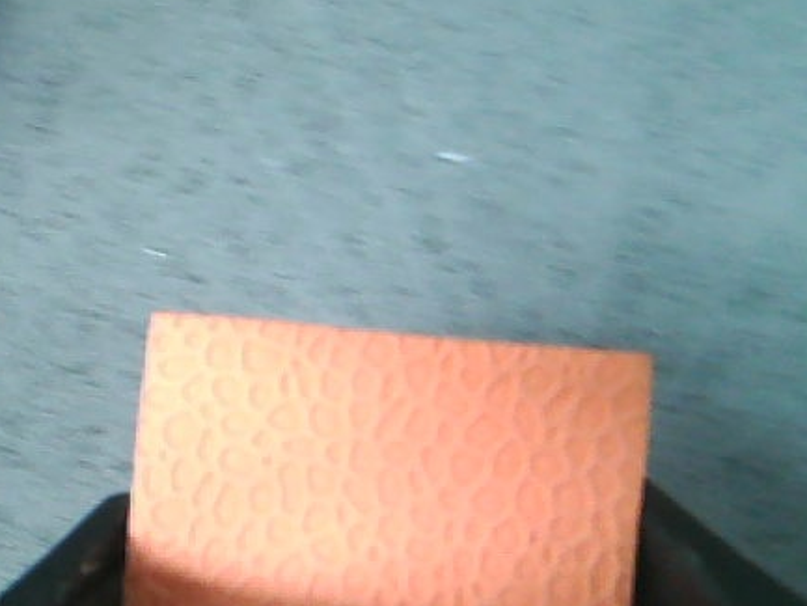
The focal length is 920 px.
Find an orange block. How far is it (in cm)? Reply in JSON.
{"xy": [382, 541], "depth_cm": 9.2}
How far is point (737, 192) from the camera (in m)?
0.24
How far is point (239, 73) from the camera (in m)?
0.28
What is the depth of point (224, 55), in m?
0.28
